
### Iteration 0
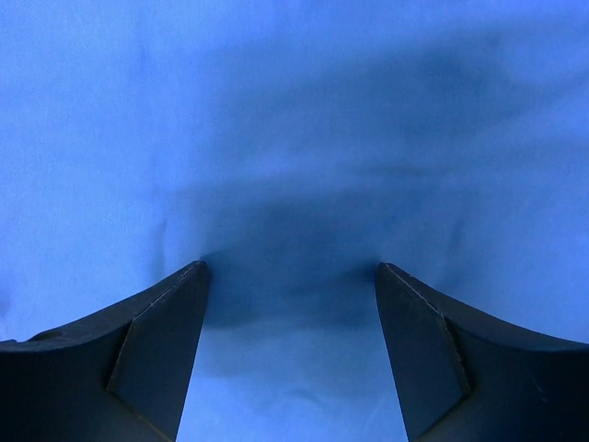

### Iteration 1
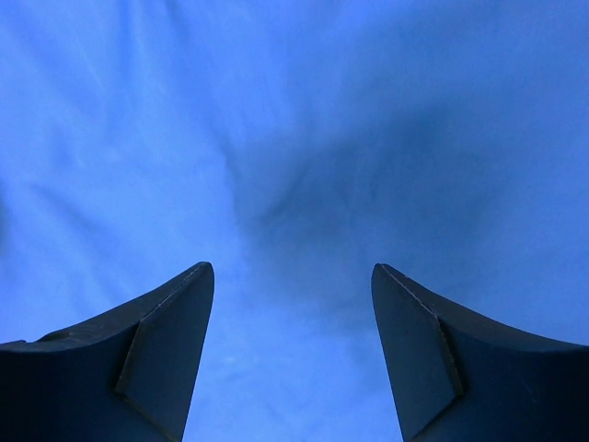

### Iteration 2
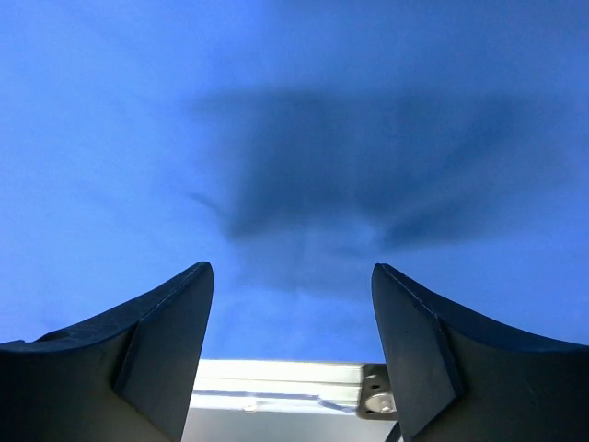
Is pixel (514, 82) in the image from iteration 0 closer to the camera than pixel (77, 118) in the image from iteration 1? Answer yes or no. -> Yes.
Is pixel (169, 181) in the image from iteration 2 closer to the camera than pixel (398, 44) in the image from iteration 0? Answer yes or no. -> No.
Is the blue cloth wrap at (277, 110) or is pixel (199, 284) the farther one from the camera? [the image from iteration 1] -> The blue cloth wrap at (277, 110).
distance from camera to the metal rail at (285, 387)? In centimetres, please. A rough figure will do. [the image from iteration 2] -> 26cm.
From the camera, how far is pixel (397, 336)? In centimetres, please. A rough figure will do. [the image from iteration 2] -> 11cm.
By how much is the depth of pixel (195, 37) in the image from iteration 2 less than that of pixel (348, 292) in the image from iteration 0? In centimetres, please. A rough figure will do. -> 3cm.
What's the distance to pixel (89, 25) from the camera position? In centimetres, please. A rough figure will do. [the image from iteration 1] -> 16cm.
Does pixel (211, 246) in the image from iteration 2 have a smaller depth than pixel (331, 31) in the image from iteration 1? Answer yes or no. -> No.
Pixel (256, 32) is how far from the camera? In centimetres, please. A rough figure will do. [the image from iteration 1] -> 15cm.
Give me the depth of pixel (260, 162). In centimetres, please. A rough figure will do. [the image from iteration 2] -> 14cm.
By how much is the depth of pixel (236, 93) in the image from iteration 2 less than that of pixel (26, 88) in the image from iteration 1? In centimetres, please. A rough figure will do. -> 4cm.
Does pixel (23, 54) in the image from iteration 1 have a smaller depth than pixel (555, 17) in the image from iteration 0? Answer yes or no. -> No.
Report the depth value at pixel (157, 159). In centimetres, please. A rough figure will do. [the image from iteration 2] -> 15cm.
